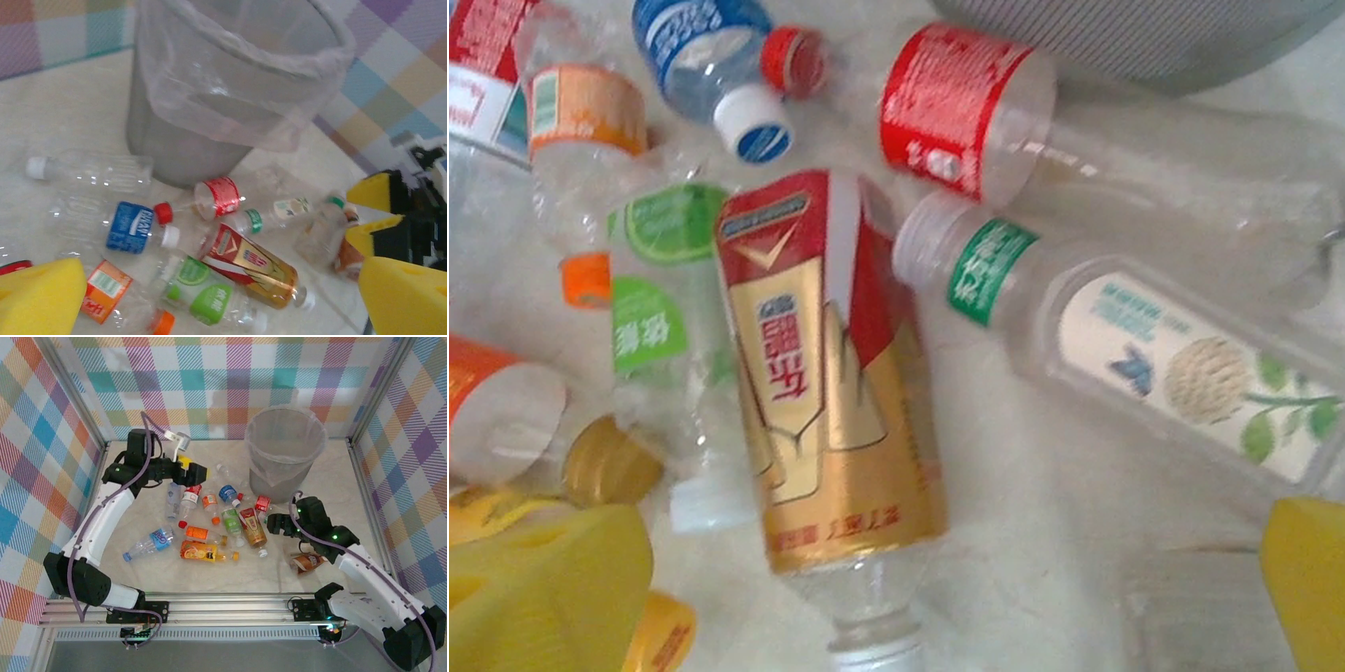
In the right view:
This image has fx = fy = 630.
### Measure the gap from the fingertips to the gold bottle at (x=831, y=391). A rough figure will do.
I estimate 5 inches.

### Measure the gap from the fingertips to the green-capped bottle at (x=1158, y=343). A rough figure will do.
I estimate 4 inches.

